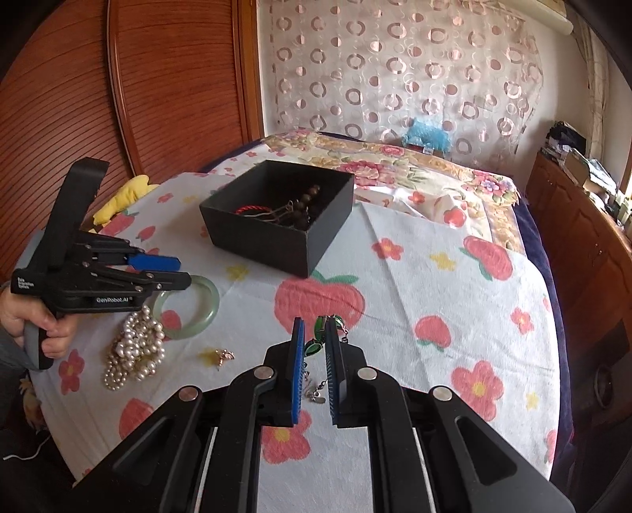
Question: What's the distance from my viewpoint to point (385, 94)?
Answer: 1.517 m

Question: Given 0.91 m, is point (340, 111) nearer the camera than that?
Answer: no

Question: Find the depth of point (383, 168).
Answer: 1.062 m

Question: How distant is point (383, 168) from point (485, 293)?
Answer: 0.994 m

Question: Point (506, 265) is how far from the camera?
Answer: 0.239 m

